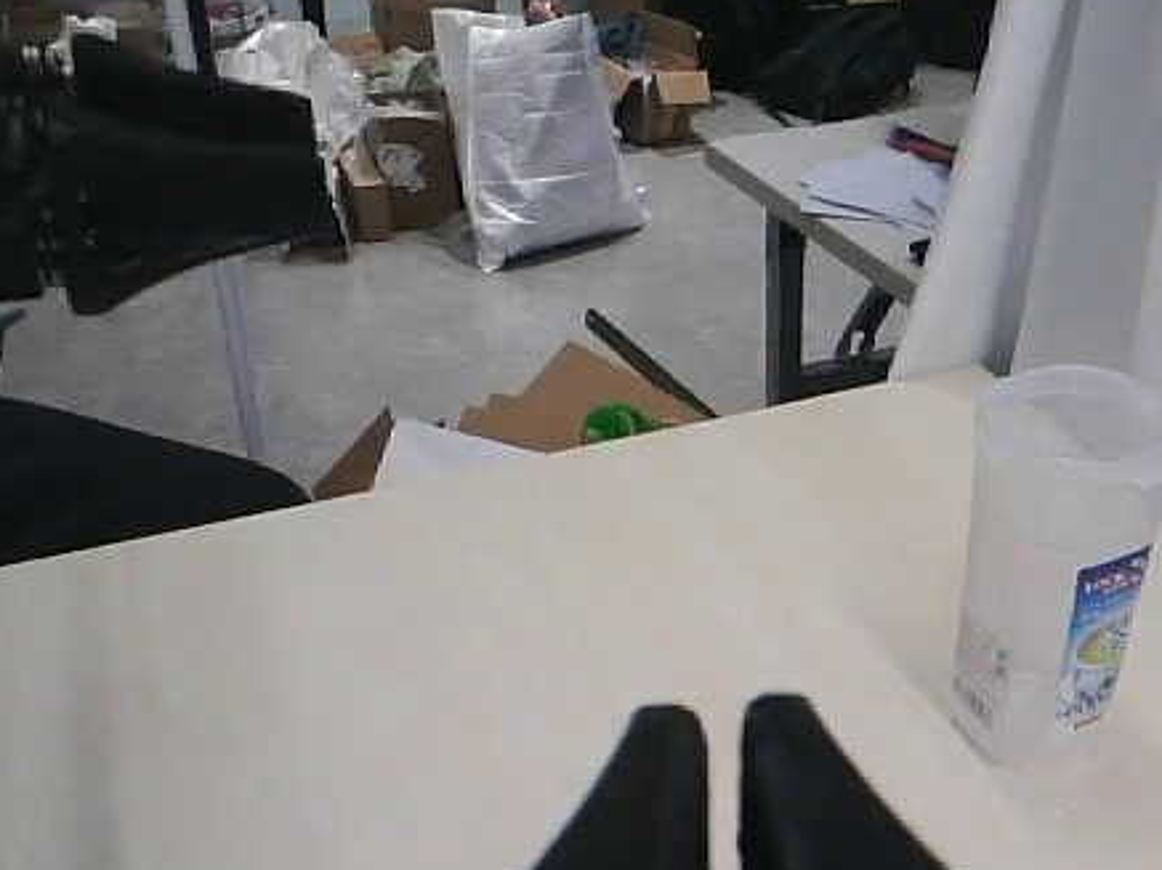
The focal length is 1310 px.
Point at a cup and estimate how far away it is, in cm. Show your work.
Position in the image: (1078, 442)
Edge pixels: (1055, 745), (1087, 368)
Size in the image = √((1087 - 1055)² + (745 - 368)²) = 378 px
Actual size ≈ 17.0 cm
Distance = focal length × actual size / size in the image = 1310 × 17.0 / 378 = 58.9 cm
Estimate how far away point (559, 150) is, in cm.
304.7
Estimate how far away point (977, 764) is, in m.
0.611
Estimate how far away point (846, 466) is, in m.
0.832
